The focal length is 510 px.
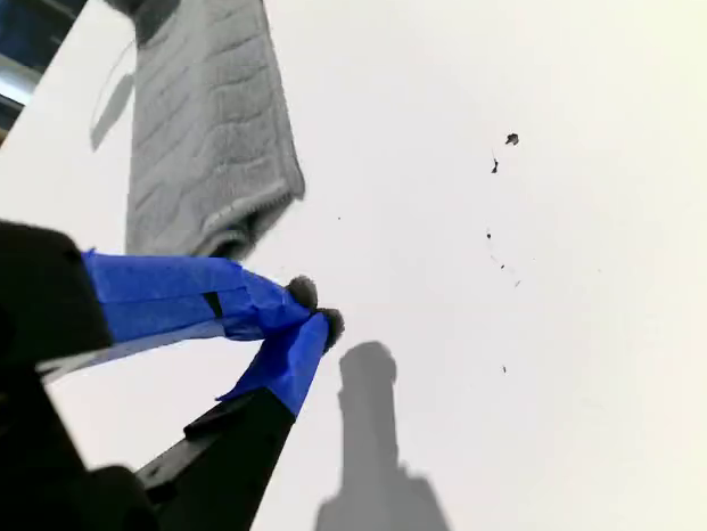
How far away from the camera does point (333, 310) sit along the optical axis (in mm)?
174

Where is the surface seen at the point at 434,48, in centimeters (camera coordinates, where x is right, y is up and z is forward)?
(2.8, 7.4, 17.5)

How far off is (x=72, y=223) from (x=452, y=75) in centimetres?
29.7

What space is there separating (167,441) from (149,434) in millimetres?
17

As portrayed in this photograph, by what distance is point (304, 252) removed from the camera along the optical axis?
19.4cm

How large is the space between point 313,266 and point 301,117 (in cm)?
7.0

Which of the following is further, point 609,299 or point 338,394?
point 338,394

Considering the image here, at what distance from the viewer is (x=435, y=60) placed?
174 mm

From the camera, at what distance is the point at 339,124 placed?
0.658 ft

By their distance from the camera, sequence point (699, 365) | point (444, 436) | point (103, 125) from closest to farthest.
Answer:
point (699, 365) → point (444, 436) → point (103, 125)

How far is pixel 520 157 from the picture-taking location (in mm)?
141

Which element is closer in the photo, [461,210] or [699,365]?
[699,365]

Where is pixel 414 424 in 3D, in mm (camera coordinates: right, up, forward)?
(17, -43, 139)

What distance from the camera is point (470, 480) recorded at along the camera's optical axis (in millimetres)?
124

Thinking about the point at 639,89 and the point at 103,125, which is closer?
the point at 639,89

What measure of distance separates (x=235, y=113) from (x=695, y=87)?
0.629 ft

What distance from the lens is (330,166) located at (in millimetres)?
197

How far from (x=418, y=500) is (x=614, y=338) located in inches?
2.48

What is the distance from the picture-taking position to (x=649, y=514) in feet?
0.323

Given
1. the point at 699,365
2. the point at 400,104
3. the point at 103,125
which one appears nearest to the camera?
the point at 699,365

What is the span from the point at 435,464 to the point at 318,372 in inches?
2.08

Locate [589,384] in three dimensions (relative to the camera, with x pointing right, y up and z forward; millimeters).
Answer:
(52, -26, 113)

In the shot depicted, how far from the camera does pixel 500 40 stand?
157mm
